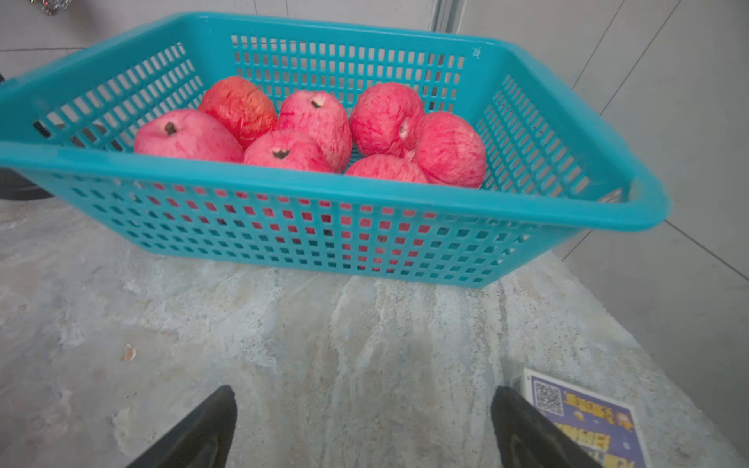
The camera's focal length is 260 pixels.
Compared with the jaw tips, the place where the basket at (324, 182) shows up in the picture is higher.
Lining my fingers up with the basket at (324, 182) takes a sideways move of 18 mm to the left.
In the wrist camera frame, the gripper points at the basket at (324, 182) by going up.
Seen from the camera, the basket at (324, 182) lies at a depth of 113 mm.
